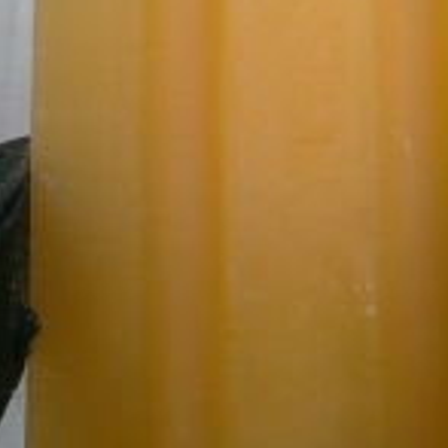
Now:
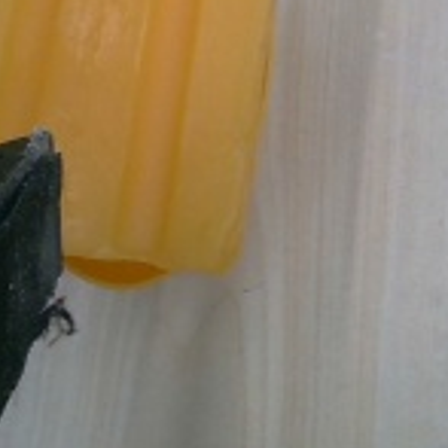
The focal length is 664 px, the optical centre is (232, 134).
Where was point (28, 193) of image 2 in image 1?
on the gripper
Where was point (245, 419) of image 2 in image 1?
out of view
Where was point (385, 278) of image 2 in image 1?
out of view
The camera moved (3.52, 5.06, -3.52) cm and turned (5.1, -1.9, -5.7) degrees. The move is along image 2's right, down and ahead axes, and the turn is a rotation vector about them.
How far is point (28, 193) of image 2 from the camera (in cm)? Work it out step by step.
Same point in image 1: it moves with the camera, so can't triangulate
Depth by eye: about 8.3 cm
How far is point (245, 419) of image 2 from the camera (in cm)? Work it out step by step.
Same point in image 1: out of view, so can't triangulate
Depth by eye: about 20.3 cm
